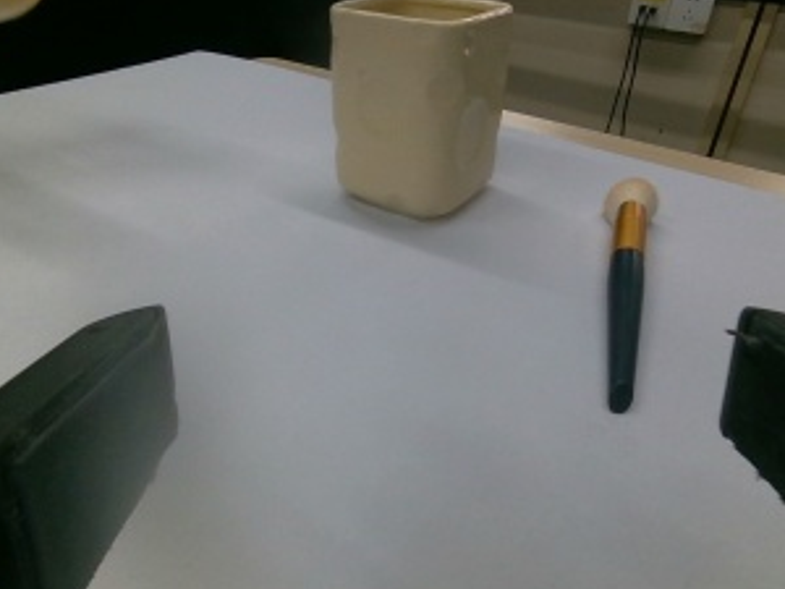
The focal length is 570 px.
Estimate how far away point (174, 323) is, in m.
0.251
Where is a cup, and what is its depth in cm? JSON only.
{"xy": [419, 98], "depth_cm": 28.5}
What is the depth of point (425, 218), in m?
0.333
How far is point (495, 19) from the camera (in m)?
0.294
